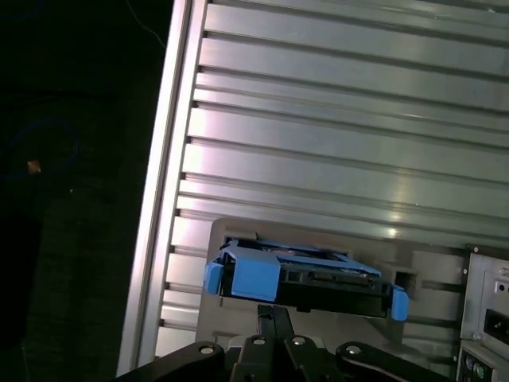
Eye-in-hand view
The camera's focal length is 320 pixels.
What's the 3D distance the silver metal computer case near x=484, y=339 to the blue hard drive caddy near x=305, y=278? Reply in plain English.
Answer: The direct distance between the silver metal computer case near x=484, y=339 and the blue hard drive caddy near x=305, y=278 works out to 0.258 metres.
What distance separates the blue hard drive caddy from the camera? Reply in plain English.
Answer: The blue hard drive caddy lies at roughly 0.186 metres from the camera.
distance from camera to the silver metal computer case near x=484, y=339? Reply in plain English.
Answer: The silver metal computer case near x=484, y=339 appears at a camera distance of 0.314 metres.
